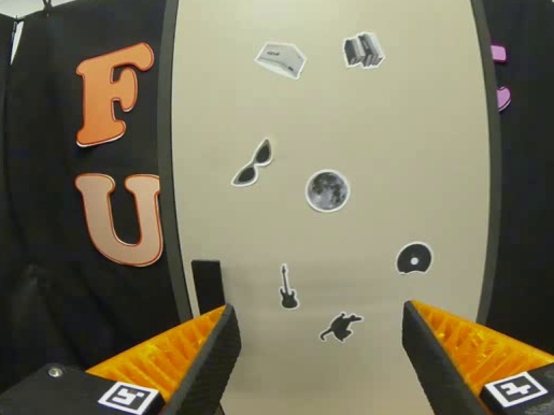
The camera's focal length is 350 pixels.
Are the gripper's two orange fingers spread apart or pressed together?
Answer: Spread apart
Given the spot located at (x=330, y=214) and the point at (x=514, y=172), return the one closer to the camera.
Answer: spot located at (x=330, y=214)
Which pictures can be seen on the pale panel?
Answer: Moon, sunglasses, guitar, books, a dark half-hidden disc, a pale box-like shape and a dark animal-like figure
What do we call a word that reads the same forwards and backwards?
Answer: It is called a palindrome.
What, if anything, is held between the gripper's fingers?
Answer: Nothing
